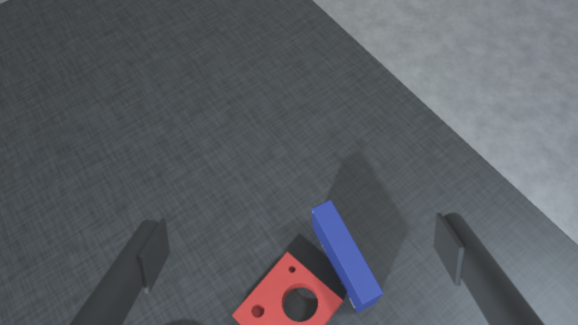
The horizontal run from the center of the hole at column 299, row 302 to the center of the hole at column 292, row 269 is 30 millimeters.
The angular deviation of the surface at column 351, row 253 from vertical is 90 degrees.
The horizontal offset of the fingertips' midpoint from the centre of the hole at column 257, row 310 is 52 millimeters.
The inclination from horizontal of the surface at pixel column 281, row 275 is 0 degrees.
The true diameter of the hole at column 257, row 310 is 12 millimeters.
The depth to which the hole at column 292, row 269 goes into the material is 7 millimeters.
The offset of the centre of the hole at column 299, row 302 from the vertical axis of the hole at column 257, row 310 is 38 millimeters.
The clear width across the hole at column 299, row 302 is 33 millimeters.
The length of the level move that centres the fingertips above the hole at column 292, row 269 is 49 millimeters.
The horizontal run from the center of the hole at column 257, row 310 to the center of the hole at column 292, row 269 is 47 millimeters.
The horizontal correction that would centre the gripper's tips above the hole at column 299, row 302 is 21 millimeters.
